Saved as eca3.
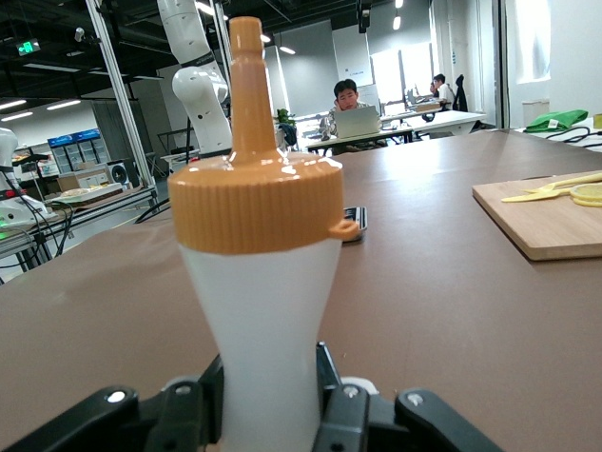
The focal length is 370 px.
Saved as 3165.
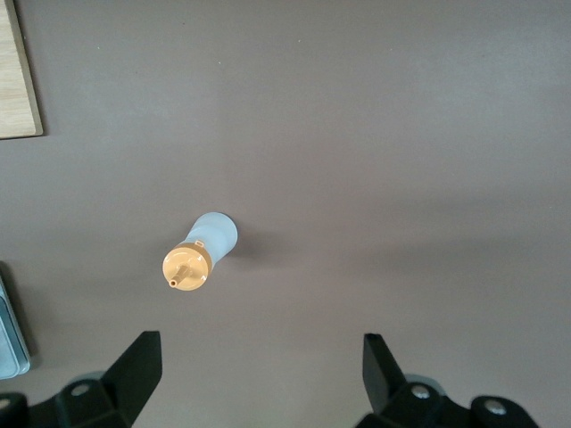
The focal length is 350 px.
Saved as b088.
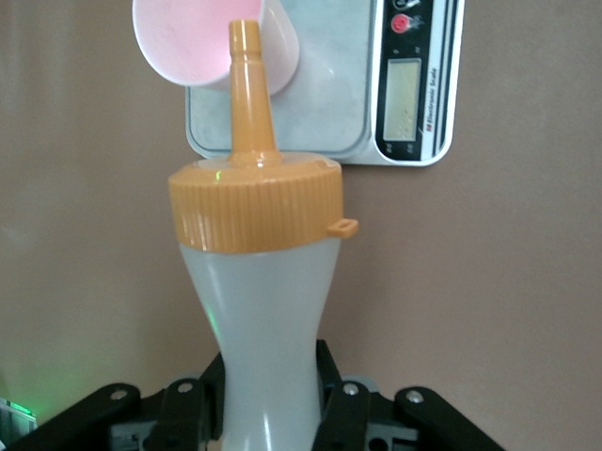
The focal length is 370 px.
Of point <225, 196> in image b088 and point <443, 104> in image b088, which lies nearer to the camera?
Point <225, 196> in image b088.
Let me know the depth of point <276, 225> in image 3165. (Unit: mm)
About 547mm.
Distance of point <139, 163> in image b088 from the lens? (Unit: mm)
About 355mm.
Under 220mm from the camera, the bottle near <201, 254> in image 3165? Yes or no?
No.
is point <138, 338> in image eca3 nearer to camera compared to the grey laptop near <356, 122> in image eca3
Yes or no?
Yes.
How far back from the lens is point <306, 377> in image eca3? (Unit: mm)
About 114mm.
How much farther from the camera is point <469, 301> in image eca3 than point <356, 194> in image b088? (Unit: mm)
60mm.
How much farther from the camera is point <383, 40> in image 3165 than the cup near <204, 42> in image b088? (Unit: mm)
284mm.
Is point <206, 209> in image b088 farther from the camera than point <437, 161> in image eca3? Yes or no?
No.
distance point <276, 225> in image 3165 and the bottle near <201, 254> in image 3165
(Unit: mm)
About 174mm.
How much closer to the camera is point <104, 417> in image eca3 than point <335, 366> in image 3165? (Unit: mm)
496mm.
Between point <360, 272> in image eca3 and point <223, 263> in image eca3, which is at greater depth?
Point <360, 272> in image eca3.
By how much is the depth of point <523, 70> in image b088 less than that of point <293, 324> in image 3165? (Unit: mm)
337mm.
